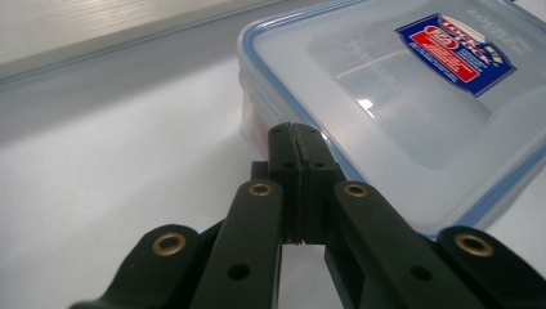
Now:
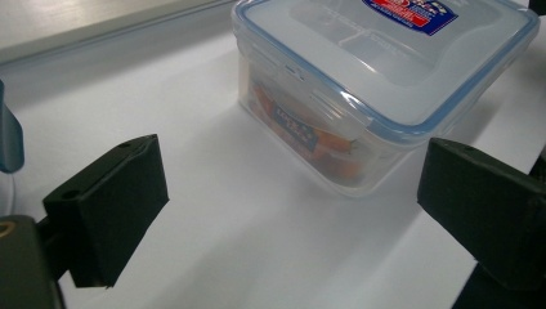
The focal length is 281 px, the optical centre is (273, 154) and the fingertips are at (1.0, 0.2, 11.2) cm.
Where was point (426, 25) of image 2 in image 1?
[474, 80]
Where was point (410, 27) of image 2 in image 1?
[452, 82]
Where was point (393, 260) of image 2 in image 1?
out of view
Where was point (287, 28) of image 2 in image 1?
[303, 70]
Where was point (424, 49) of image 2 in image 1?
[465, 116]
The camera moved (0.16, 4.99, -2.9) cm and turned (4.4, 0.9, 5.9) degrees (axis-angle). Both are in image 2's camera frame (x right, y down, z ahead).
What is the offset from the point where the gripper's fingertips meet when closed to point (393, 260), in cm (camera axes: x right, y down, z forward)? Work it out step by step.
In image 1: out of view, so can't triangulate
Estimated depth ≈ 14.8 cm
Right of the camera = (x − centre x) × depth / focal length = (393 − 273) × 14.8 / 281 = 6.3 cm
Down from the camera = (y − centre y) × depth / focal length = (260 − 154) × 14.8 / 281 = 5.6 cm
Offset = (right, down, depth) − fingertips = (6.3, 5.6, 14.8) − (1.0, 0.2, 11.2) = (5.3, 5.4, 3.6) cm
Between the fingers? no
